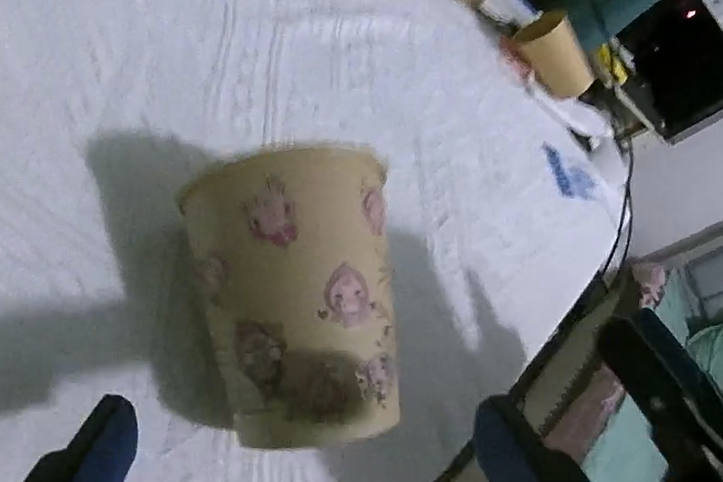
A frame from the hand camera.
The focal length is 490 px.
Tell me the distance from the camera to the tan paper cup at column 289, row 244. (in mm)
Around 133 mm
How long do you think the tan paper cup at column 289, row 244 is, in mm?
Around 83 mm
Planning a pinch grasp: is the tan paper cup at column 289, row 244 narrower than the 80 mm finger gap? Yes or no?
Yes
